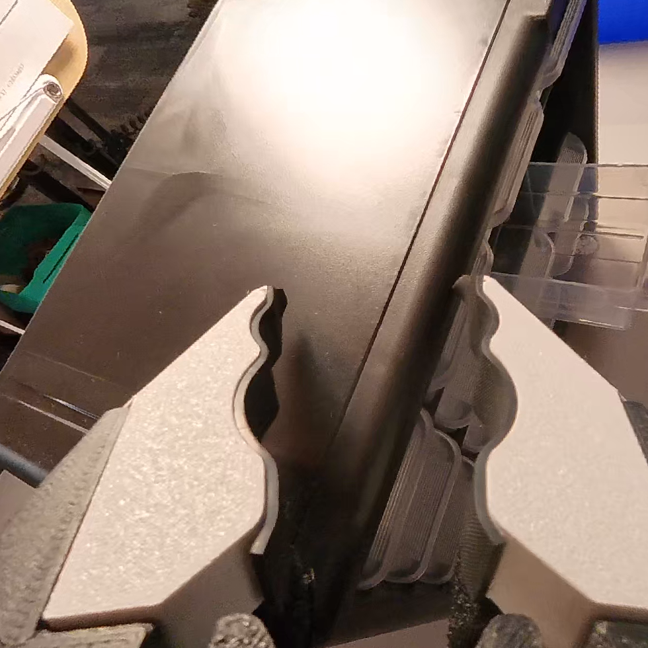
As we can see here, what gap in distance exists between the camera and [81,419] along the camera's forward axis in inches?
7.22

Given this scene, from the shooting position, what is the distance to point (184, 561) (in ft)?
0.224

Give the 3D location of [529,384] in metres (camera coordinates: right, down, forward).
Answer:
(0.038, 0.011, 0.093)

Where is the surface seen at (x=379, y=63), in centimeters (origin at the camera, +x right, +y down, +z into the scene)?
(2.1, -9.2, 19.3)

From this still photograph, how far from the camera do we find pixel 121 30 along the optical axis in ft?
9.270

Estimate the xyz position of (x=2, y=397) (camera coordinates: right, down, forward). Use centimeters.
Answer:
(-11.5, 2.8, 20.6)

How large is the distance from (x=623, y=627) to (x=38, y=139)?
479 mm

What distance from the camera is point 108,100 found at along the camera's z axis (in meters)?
2.577

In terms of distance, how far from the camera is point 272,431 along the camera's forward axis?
0.148 metres

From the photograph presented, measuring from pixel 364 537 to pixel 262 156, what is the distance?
0.137m

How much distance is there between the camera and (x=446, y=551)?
220 mm

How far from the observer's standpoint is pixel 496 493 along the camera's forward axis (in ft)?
0.240

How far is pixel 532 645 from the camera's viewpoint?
0.179ft

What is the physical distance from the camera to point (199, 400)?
0.097m
